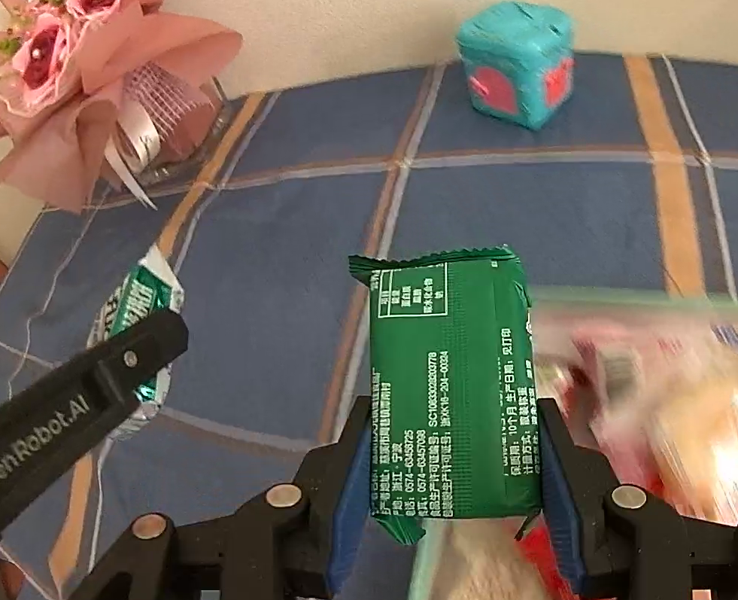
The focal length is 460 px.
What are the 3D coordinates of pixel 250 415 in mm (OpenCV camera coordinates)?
(-80, 75, 291)

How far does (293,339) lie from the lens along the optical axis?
31.1 cm

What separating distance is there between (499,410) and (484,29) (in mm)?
313

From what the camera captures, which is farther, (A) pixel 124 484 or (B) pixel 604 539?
(A) pixel 124 484

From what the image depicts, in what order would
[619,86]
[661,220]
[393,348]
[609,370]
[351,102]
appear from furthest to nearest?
[351,102], [619,86], [661,220], [609,370], [393,348]

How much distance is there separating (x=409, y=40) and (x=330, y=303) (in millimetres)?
303

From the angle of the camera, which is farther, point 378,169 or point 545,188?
point 378,169

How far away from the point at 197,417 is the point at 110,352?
0.192 meters

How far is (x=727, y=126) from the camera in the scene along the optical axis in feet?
0.916

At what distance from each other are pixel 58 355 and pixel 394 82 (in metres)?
0.451

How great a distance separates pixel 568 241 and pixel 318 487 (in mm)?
247

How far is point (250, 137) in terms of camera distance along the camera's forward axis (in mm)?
476

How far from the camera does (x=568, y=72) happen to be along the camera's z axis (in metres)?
0.326

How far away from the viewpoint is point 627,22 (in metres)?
0.338

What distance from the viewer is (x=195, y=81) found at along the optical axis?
0.331m

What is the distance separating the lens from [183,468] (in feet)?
0.938

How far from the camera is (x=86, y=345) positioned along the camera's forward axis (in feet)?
1.275

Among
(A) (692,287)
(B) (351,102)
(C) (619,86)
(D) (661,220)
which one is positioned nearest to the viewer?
(A) (692,287)

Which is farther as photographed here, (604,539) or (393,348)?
(393,348)

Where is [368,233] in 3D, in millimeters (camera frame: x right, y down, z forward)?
(-1, -48, 335)

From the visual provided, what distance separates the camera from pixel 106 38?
27.6cm

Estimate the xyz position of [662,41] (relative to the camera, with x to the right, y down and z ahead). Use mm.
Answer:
(281, -261, 339)

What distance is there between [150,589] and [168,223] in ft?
1.425
